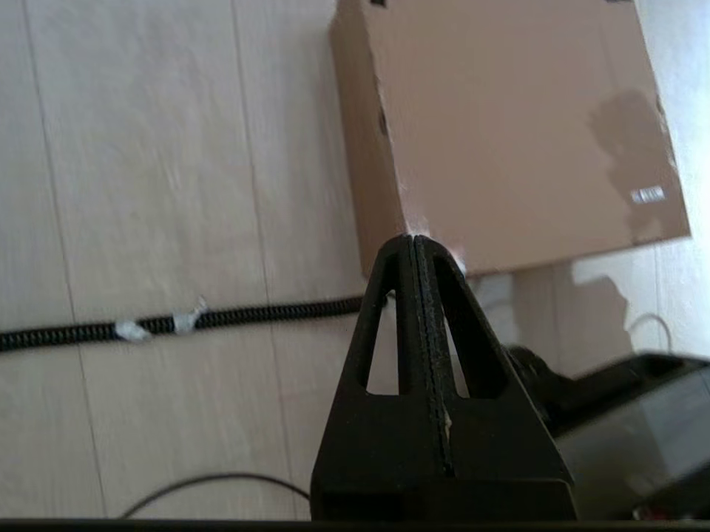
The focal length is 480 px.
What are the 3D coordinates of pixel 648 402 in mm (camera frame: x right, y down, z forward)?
(252, 117, 399)

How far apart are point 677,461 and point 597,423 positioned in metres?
0.10

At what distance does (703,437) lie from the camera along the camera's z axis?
1.362ft

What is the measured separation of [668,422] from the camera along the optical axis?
40.4 cm

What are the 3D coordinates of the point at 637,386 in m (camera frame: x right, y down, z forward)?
(0.256, 0.109, 0.422)

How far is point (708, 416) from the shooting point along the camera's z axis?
1.369 feet

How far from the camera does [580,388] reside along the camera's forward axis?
435 millimetres

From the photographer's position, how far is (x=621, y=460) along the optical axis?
389 mm

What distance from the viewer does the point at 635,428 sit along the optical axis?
395 millimetres

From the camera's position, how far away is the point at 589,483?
379 mm

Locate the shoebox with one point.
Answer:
(518, 134)

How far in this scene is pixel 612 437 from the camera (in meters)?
0.39
